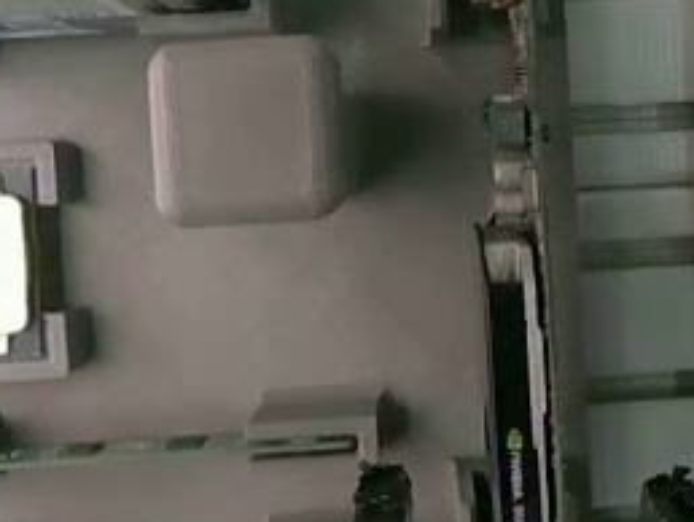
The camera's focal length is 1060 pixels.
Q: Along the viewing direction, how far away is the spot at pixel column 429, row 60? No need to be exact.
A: ~30 centimetres
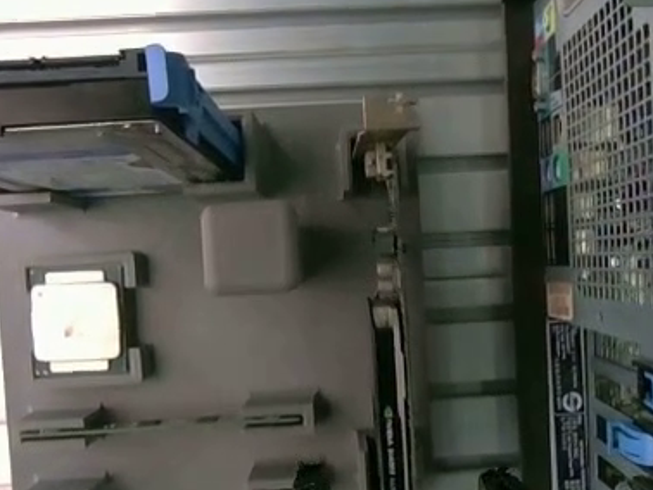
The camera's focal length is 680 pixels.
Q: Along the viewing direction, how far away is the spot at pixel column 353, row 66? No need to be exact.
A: ~36 centimetres
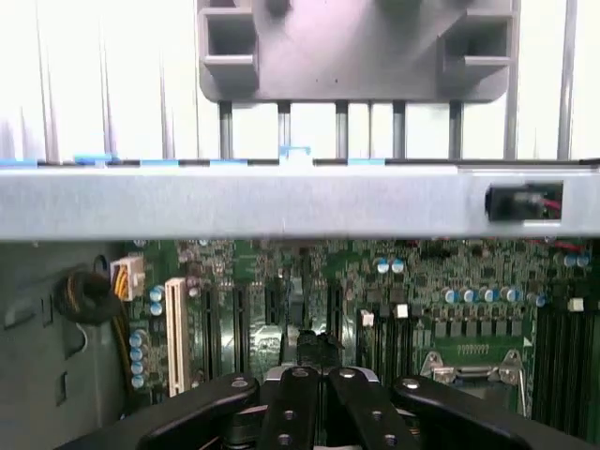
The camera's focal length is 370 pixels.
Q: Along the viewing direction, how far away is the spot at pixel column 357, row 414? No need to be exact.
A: ~8 centimetres
